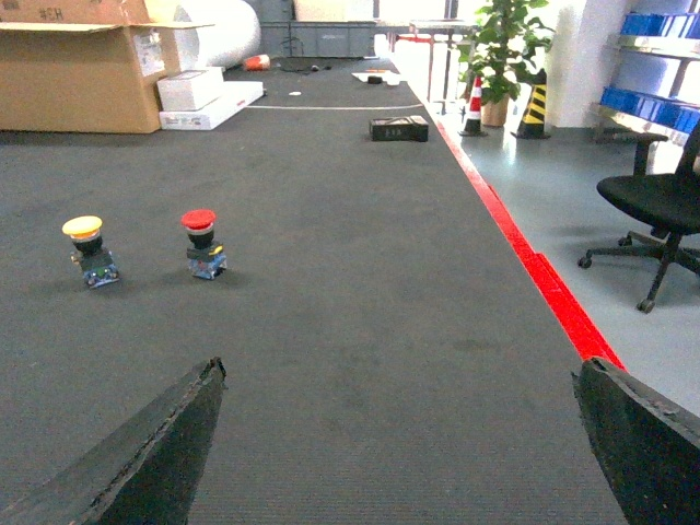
Query: Is the gap between the camera and pixel x=236, y=319 smaller than 100 centimeters? True or false?
Result: true
Query: Please give distance of pixel x=196, y=181 from pixel x=452, y=430. Answer in cm. Round it.
Result: 70
Query: Pixel x=363, y=375 is how far from pixel x=236, y=319, in cm? Round it.
Result: 16
Query: I'm checking: pixel x=59, y=261 further than 100 centimeters from the camera? True or false?
Result: false
